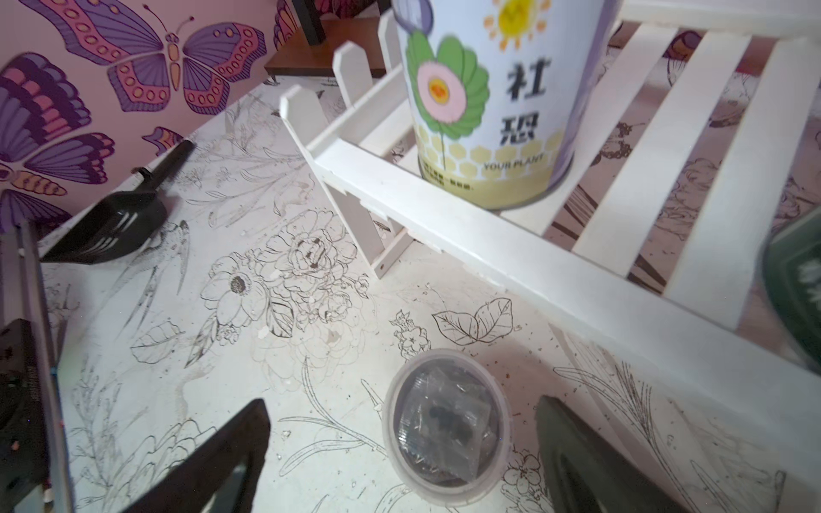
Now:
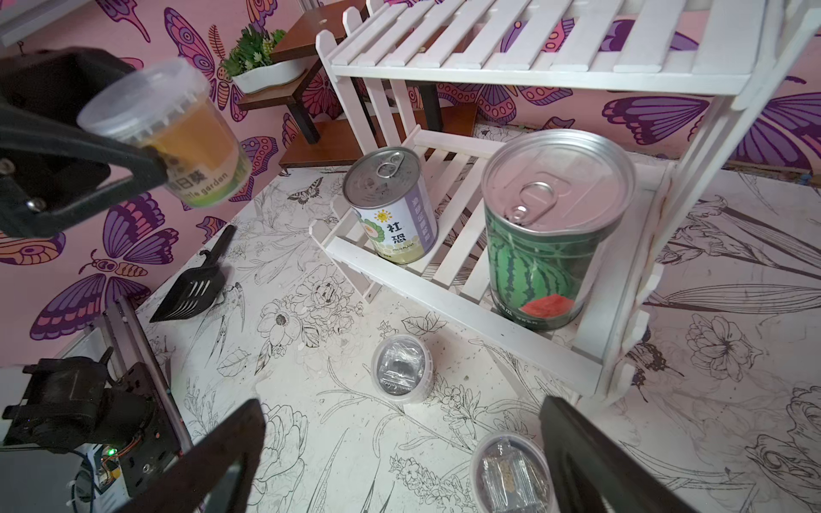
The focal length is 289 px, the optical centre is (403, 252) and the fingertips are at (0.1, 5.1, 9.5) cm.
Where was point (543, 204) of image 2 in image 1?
out of view
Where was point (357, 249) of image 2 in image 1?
[385, 168]
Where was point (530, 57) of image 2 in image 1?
out of view
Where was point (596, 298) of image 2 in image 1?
out of view
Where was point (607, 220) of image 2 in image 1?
out of view
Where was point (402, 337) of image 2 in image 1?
[444, 355]
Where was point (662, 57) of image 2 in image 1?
out of view
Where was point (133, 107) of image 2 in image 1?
out of view
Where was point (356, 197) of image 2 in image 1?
out of view
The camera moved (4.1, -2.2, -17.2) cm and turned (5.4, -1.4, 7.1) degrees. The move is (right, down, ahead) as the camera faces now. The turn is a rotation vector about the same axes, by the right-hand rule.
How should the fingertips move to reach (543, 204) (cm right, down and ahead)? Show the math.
Same point in image 1: out of view, so can't triangulate
Depth by eye ≈ 15.3 cm
Right of the camera = (x - centre x) × depth / focal length = (543 - 403) × 15.3 / 289 = 7.4 cm
Down from the camera = (y - centre y) × depth / focal length = (204 - 252) × 15.3 / 289 = -2.5 cm
From the fingertips = (right, down, depth) - fingertips = (7.4, -2.5, 15.3) - (0.1, 5.1, 9.5) = (7.3, -7.6, 5.8) cm
If I closed now, would that point be between the fingertips? no
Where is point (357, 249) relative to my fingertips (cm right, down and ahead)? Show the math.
Same point in image 1: (385, 168)
Lens distortion: small
Corrected for the turn = (385, 168) rotated by (-5.4, 1.4, -7.1) degrees = (384, 199)
Shift in y = 199 - 249 = -50 px
Pixels from centre = 199 - 252 = -53 px
Depth = (focal length × move down - pixels from centre × move ahead) / shift = (289 × (-2.2) - (-53) × (-17.2)) / (-50) = (-635.8 - 911.6) / (-50) = -1547.4 / (-50) = 30.9 cm
Right of the camera = (x - centre x) × depth / focal length = (357 - 403) × 30.9 / 289 = -4.9 cm
Down from the camera = (y - centre y) × depth / focal length = (249 - 252) × 30.9 / 289 = -0.3 cm
From the fingertips = (right, down, depth) - fingertips = (-4.9, -0.3, 30.9) - (0.1, 5.1, 9.5) = (-5.0, -5.4, 21.4) cm
If I closed now, would that point be between the fingertips? no
